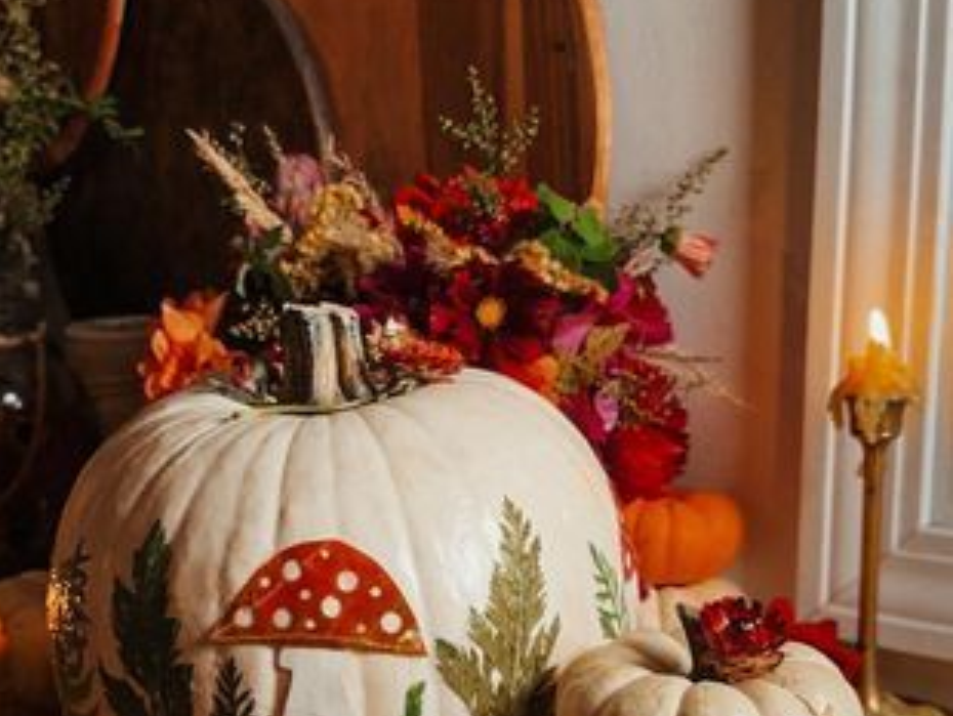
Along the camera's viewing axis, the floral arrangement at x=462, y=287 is 128.1 cm out.
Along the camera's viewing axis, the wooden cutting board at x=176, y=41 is 163.6 cm out.
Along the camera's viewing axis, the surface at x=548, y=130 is 144.3 cm out.
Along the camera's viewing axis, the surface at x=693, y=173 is 138.6 cm out.
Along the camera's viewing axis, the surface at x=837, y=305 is 134.6 cm out.
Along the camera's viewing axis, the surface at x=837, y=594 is 138.3 cm out.
